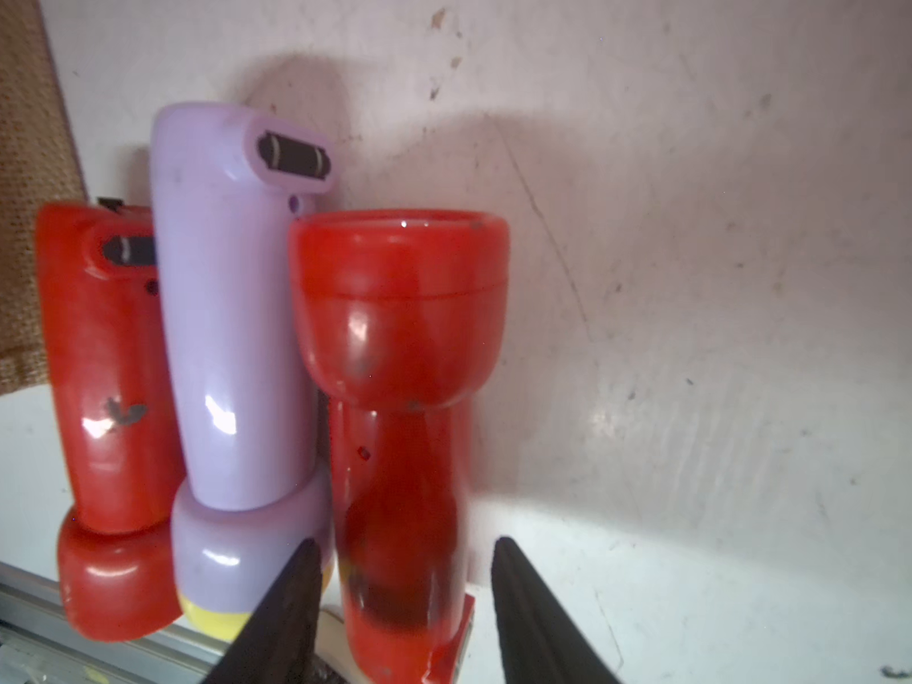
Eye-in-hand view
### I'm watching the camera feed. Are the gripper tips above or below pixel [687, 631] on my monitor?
above

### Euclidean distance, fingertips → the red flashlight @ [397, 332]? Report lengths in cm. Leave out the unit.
6.1

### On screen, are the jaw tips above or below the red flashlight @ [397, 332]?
below

